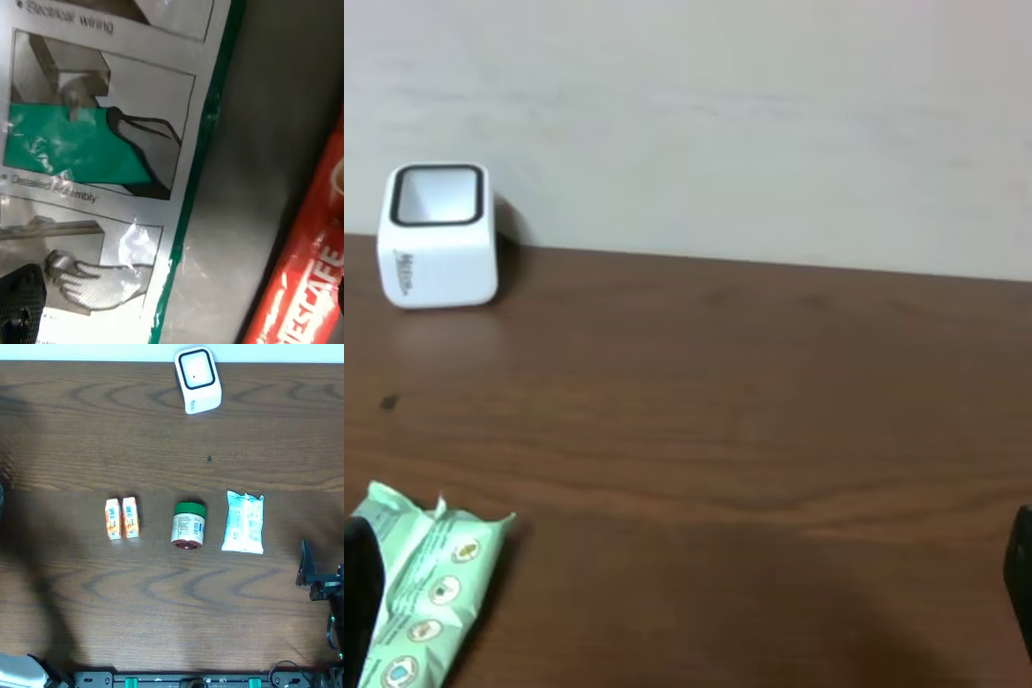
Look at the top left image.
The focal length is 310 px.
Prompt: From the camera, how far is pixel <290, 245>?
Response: 104 mm.

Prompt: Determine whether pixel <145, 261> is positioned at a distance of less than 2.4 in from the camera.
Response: No.

